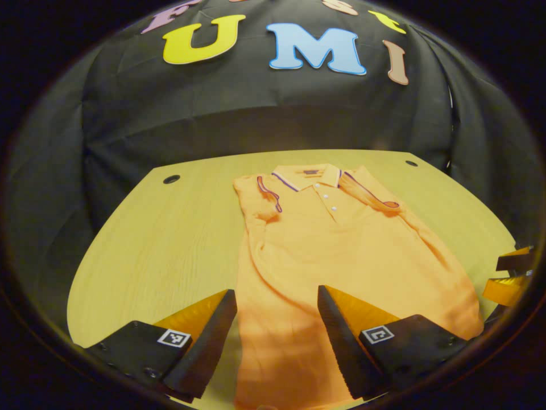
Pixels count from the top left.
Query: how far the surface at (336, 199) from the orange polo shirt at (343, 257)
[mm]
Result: 161 millimeters.
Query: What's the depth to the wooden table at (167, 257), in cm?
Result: 25.8 centimeters.
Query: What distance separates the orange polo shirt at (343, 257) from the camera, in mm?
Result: 245 millimeters.
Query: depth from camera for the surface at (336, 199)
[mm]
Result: 367 millimeters.
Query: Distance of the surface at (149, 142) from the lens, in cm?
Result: 59.7 centimeters.
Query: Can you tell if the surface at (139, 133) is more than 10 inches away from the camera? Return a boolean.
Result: True
